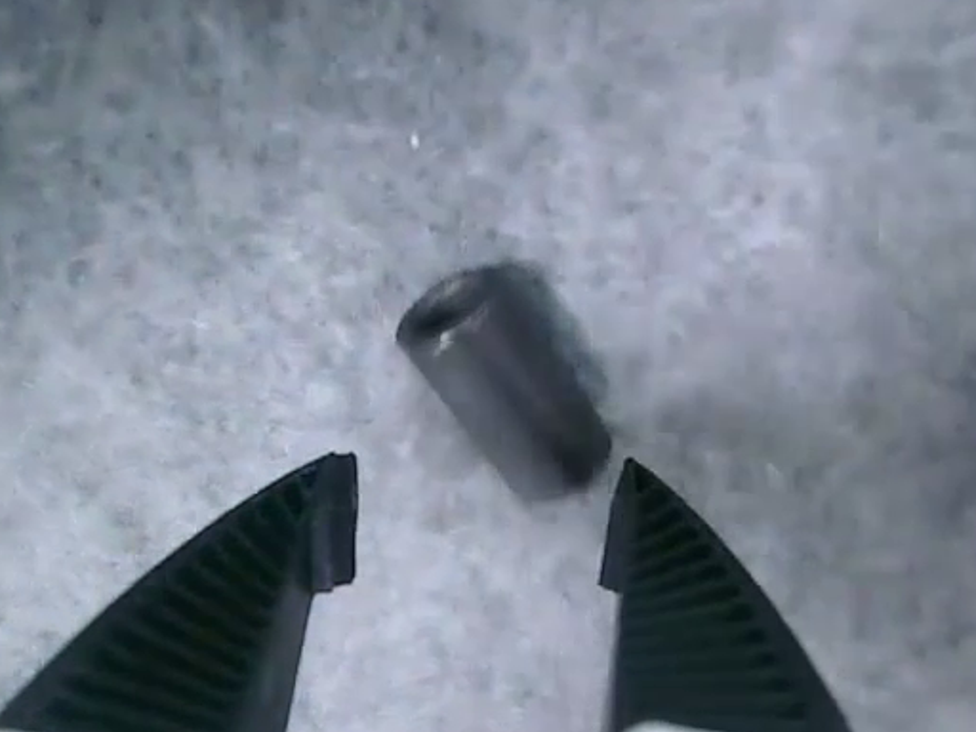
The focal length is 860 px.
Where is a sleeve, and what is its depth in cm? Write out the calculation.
Location: (506, 380)
Edge pixels: (446, 277), (597, 476)
Size in pixels = √((597 − 446)² + (476 − 277)²) = 250 px
True size ≈ 3.8 cm
Depth = focal length × true size ÷ size in pixels = 860 × 3.8 ÷ 250 = 13.1 cm
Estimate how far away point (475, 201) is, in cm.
12.4
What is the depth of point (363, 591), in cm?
17.3
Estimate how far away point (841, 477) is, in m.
0.14
